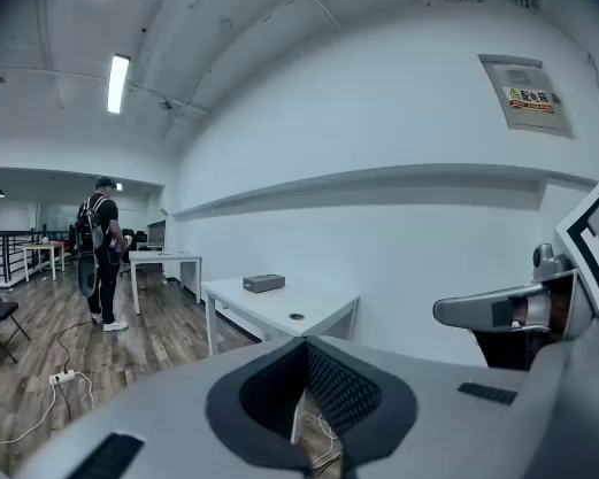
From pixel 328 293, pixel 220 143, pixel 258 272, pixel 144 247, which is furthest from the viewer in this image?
pixel 144 247

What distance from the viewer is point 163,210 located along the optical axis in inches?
136.55

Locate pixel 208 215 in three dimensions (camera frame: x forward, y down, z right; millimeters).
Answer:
(2389, -367, -1327)

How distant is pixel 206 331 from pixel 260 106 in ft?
8.378

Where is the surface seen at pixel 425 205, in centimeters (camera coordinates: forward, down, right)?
(81.5, -19.8, 68.3)

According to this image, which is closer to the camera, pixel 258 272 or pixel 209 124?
pixel 258 272

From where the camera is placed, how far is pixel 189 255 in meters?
2.475

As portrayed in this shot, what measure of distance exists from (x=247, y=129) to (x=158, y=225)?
4.239 m

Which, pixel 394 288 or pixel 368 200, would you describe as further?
pixel 368 200

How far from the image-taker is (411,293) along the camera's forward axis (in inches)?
32.60

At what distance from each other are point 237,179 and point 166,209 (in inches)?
120.69

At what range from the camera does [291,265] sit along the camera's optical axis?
4.464 feet

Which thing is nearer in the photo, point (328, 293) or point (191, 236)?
point (328, 293)

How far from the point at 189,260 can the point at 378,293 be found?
8.564ft

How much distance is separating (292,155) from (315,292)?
977 mm

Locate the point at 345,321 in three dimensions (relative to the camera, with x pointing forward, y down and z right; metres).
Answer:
(1.021, 0.523, 0.296)

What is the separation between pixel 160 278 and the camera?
3599 mm

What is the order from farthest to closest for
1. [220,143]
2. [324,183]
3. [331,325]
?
[220,143] → [324,183] → [331,325]

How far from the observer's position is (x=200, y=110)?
2.347 m

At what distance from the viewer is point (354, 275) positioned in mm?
1042

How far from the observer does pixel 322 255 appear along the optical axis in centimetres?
119.4

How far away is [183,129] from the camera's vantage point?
9.496 feet

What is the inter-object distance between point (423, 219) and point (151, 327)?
2755 mm
